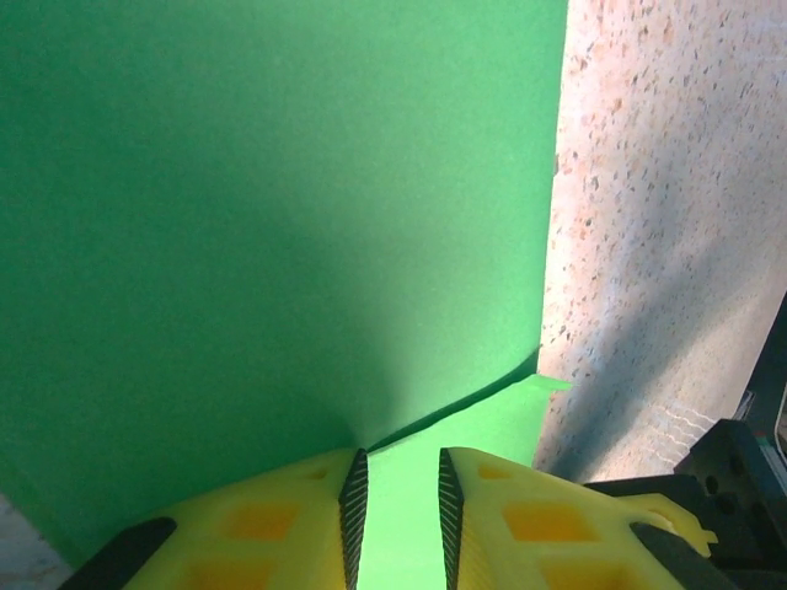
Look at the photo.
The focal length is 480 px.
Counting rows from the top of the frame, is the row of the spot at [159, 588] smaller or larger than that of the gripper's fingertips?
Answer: larger
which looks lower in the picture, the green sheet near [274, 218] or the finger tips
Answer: the finger tips
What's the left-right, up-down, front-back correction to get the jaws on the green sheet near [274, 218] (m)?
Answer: left: 0.02 m; up: 0.05 m; back: 0.01 m
